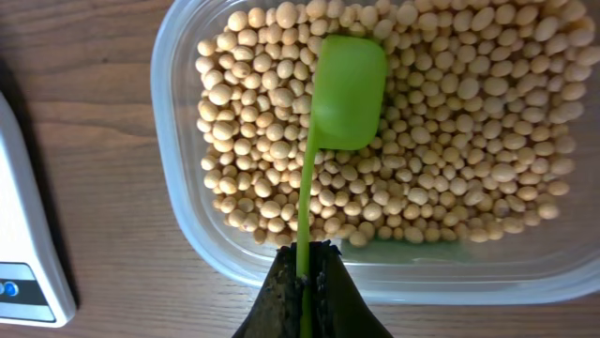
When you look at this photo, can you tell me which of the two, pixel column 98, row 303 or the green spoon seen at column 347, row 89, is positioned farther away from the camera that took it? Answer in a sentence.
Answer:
Pixel column 98, row 303 sits farther back.
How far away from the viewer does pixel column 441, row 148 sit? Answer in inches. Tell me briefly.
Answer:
Around 4.9 in.
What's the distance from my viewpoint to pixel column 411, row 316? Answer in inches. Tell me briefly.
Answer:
Somewhere near 7.4 in.
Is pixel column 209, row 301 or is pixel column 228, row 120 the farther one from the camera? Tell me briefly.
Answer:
Farther: pixel column 209, row 301
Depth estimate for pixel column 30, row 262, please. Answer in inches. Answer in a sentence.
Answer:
I'd estimate 8.3 in.
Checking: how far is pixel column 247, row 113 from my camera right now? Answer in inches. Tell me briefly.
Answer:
4.7 in.
